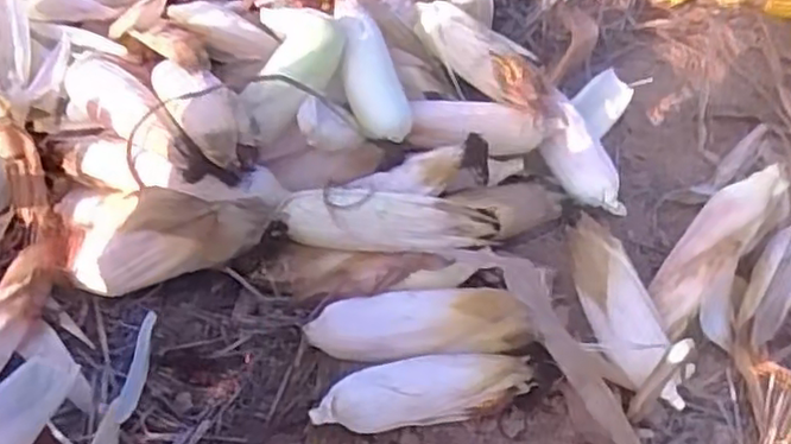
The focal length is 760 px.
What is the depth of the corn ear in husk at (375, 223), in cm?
84.8
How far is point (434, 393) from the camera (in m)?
0.766
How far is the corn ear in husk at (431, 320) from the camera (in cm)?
83.0
